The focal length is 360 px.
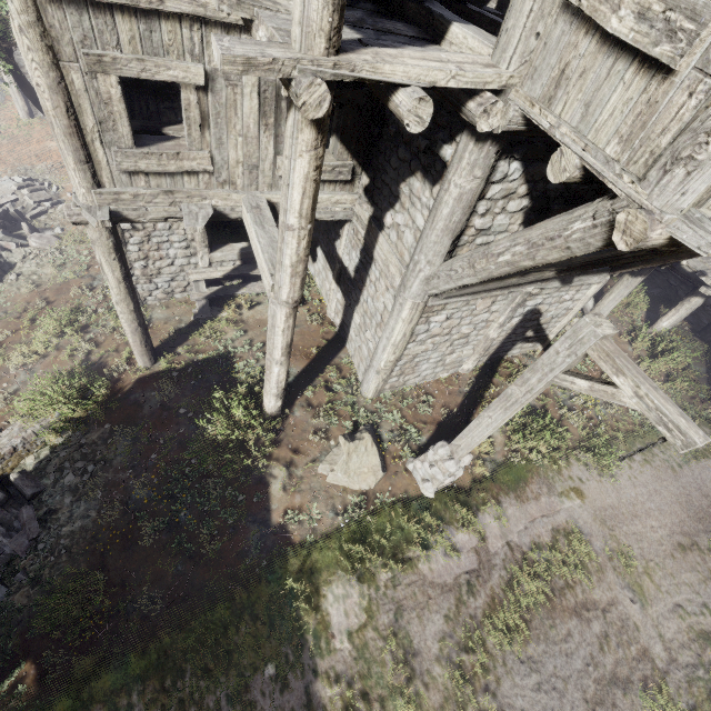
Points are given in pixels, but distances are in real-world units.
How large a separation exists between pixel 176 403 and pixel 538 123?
792 cm

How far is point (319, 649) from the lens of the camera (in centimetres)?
550

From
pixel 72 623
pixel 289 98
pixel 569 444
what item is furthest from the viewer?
pixel 569 444

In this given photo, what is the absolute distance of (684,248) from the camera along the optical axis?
5004 mm

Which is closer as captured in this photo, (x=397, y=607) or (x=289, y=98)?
(x=289, y=98)

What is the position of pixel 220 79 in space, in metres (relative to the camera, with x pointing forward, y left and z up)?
(4.92, 1.87, 3.82)

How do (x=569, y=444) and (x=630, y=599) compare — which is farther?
(x=569, y=444)

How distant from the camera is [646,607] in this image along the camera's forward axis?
637cm

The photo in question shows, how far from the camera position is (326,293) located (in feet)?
32.6

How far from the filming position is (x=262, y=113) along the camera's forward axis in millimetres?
5398

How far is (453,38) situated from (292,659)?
28.4 ft

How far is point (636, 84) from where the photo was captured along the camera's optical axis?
2832 millimetres

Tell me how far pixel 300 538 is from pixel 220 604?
158 cm

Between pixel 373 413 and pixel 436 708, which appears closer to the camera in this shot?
pixel 436 708

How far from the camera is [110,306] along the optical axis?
32.7 feet

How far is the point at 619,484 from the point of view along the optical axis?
7.61 metres

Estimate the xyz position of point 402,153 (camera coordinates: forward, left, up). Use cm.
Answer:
(558, -74, 317)

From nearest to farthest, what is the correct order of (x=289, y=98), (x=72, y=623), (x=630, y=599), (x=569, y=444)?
(x=289, y=98)
(x=72, y=623)
(x=630, y=599)
(x=569, y=444)

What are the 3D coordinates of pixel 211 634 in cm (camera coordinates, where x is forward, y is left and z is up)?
(557, 225, -437)

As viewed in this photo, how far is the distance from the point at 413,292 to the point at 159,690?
279 inches

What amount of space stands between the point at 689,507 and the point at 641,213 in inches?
323

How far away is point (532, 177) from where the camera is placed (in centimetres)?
496

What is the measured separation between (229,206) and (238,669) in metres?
7.47
